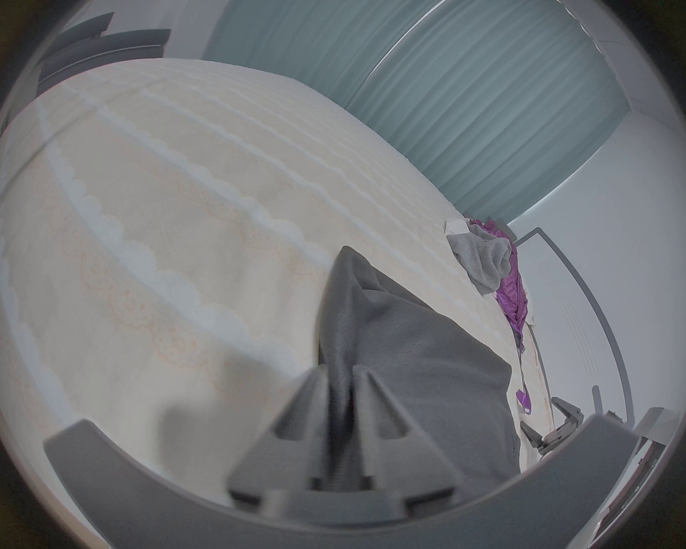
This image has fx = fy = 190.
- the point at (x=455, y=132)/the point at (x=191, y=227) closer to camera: The point at (x=191, y=227).
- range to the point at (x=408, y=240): 24.6 cm.
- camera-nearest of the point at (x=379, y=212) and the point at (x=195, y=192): The point at (x=195, y=192).
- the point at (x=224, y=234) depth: 9.7 cm.
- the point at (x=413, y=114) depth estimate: 103.0 cm.
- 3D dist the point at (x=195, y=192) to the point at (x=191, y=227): 3.2 cm.
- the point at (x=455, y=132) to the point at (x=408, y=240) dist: 148.0 cm.
